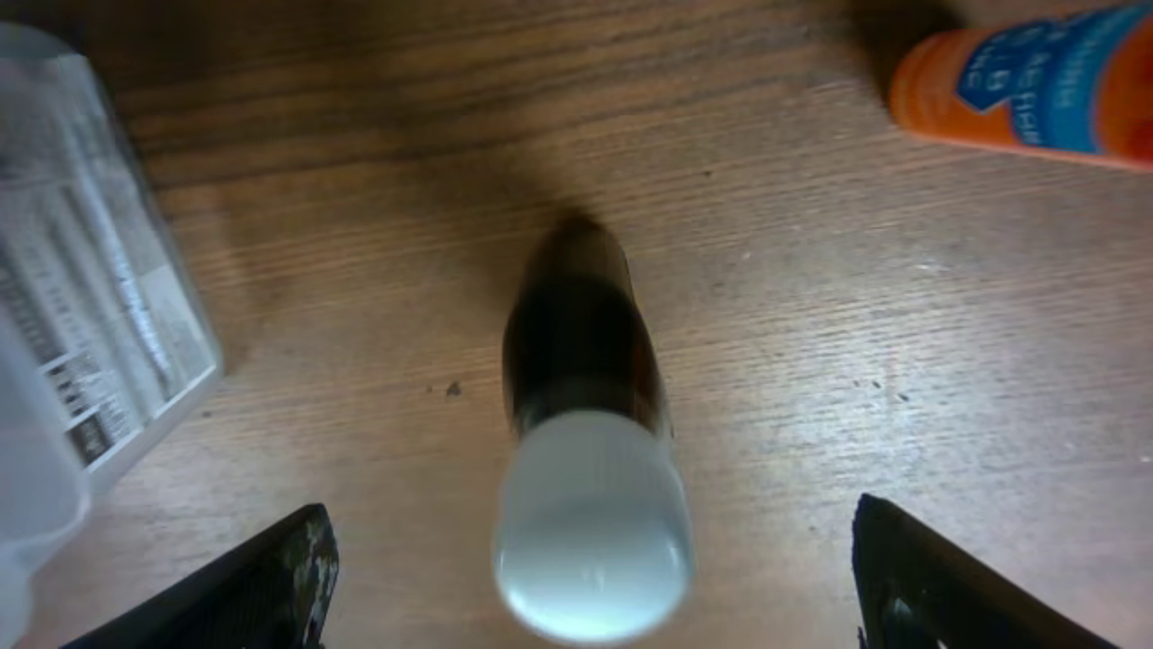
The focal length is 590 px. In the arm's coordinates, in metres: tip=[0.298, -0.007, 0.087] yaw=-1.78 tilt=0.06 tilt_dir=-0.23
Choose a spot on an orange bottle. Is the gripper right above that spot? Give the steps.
Orange bottle: pixel (1034, 87)
Going straight down, the gripper lands at: (570, 537)
Error right in the picture ~ 0.087 m
Error up in the picture ~ 0.070 m
Picture right, in the arm's axes = (cos(yaw), sin(yaw)) = (cos(-1.78), sin(-1.78)) = (-0.208, -0.978)
Picture up, in the arm's axes = (-sin(yaw), cos(yaw)) = (0.978, -0.208)
Move = error right * picture right + error up * picture up = 0.087 * (-0.208, -0.978) + 0.070 * (0.978, -0.208) = (0.050, -0.100) m
New position = tip + move = (0.298, -0.007) + (0.050, -0.100) = (0.348, -0.107) m
Distance to move = sqrt(0.050**2 + (-0.100)**2) = 0.112 m
Lined up (within 0.02 m)? 0.112 >= 0.02, so no
